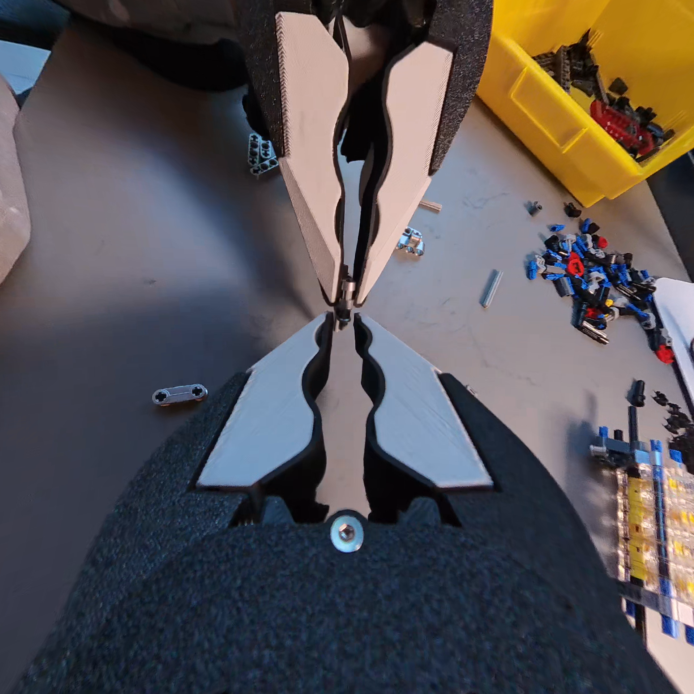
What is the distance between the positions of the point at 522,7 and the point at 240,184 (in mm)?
335

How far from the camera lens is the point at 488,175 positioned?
0.277 metres

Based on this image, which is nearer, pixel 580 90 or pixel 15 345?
pixel 15 345

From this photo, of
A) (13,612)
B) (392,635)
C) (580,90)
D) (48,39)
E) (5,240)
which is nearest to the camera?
(392,635)

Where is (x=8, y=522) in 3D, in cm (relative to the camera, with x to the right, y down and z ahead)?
(-14.0, 7.3, 12.0)

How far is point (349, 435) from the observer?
16.7 cm

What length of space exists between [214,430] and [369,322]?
7.4cm

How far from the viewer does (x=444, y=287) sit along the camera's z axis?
22.0 cm

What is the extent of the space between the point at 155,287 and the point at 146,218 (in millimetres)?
48

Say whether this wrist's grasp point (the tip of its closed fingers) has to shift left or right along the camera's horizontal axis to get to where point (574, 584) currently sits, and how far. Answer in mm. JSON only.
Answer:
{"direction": "right", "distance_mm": 38}

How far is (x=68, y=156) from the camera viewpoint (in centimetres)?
17.7

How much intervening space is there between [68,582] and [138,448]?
2.12 inches

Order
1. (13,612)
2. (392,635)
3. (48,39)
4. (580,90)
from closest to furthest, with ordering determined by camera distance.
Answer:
(392,635), (13,612), (48,39), (580,90)

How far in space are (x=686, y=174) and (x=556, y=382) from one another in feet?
1.361

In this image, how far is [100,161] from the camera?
0.182 meters

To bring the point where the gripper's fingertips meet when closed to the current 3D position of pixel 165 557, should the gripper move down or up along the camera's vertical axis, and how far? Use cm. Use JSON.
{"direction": "down", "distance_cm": 5.2}

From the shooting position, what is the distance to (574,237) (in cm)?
26.6

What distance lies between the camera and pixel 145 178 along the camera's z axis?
186 millimetres

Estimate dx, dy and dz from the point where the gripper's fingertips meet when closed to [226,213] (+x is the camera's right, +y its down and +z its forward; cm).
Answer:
(-8.0, -7.4, 4.0)

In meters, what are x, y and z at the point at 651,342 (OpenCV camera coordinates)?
(0.268, -0.004, 0.257)

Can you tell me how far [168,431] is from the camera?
14.5 centimetres

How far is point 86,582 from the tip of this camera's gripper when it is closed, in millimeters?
125

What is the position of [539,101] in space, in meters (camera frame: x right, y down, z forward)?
(0.176, -0.223, 0.265)

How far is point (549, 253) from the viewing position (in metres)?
0.253

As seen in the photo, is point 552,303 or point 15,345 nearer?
point 15,345

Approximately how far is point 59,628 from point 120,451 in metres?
0.065

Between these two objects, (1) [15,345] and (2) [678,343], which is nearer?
(1) [15,345]
